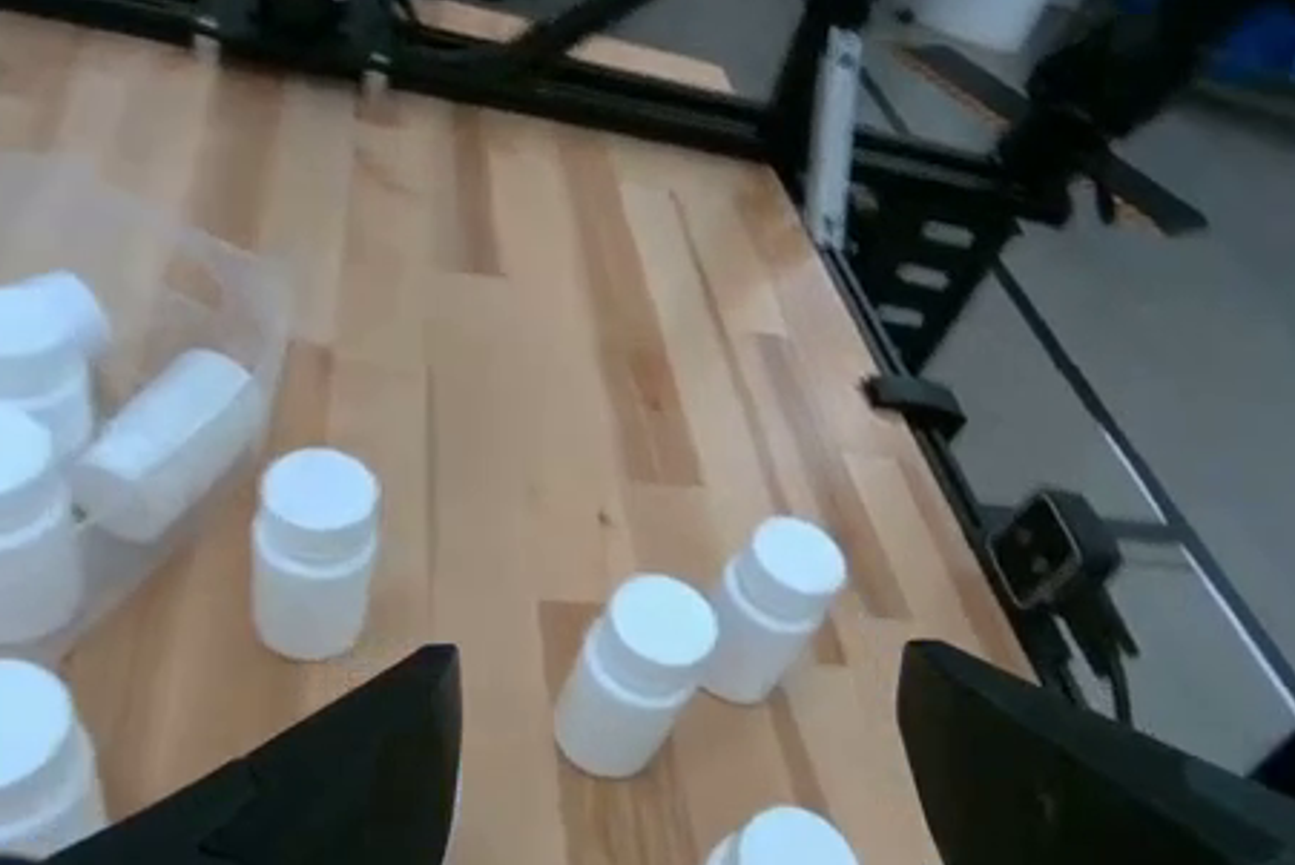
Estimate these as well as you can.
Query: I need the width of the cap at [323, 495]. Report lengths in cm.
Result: 3.4 centimetres
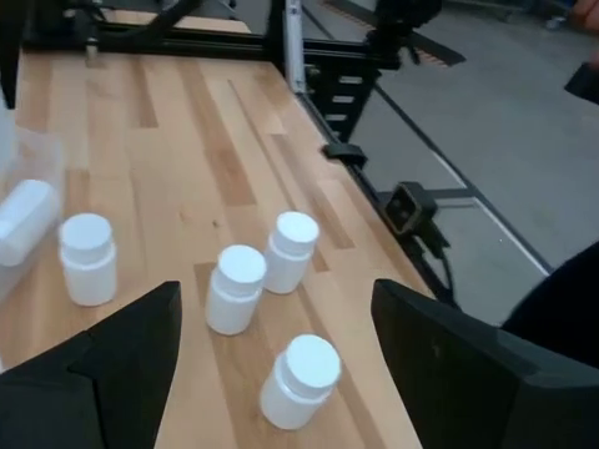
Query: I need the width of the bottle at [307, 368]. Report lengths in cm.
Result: 3.7 centimetres
